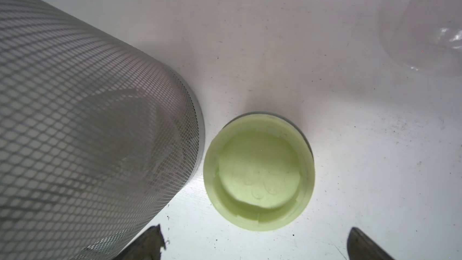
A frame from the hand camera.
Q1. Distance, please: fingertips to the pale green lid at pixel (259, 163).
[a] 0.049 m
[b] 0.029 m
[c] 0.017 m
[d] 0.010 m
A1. a

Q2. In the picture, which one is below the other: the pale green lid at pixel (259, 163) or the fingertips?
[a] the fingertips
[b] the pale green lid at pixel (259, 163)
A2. a

